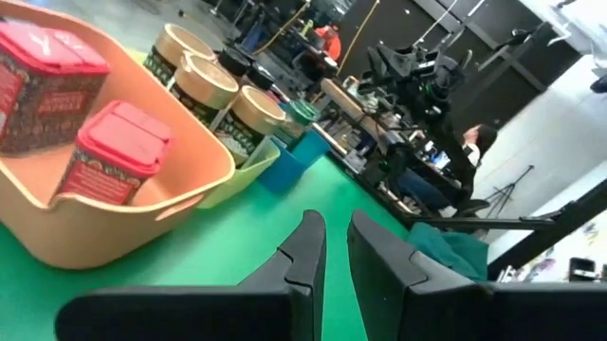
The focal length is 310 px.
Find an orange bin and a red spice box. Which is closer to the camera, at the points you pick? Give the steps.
Orange bin: pixel (77, 231), depth ~ 18.8 cm
Red spice box: pixel (53, 70), depth ~ 21.7 cm
Depths: 18.8 < 21.7
Answer: orange bin
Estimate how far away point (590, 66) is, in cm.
299.8
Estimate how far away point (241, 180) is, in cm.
36.3
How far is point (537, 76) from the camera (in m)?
3.172
